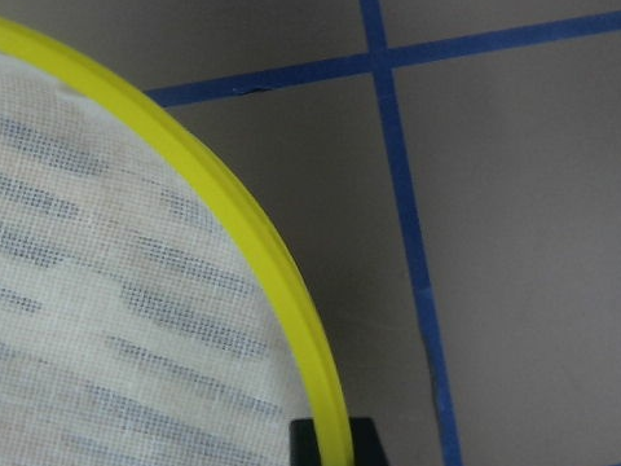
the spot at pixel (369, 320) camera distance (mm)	313
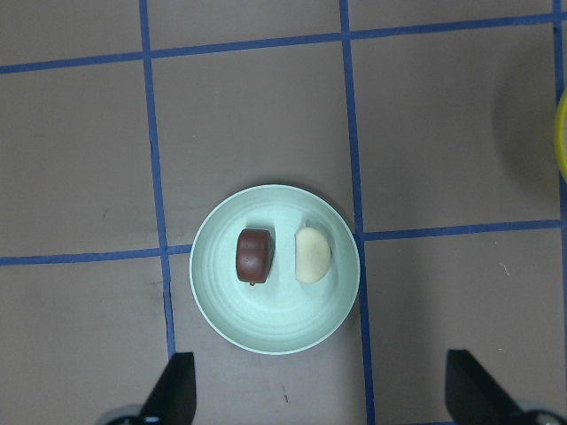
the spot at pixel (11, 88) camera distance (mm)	516
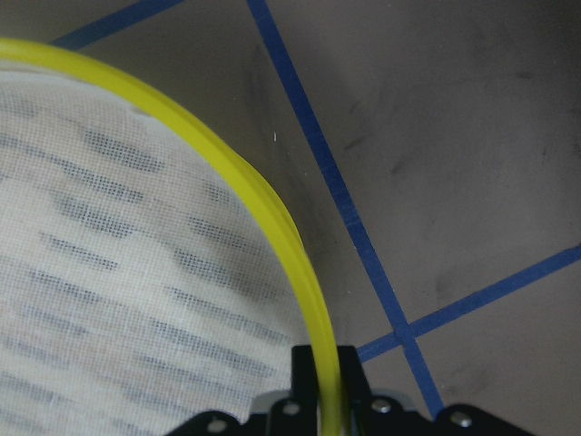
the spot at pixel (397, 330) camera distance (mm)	260
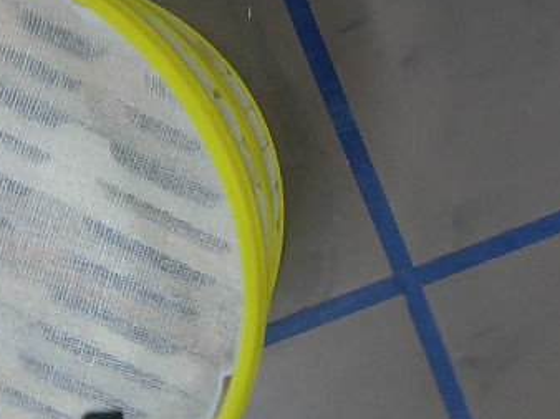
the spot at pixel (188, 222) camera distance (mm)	269
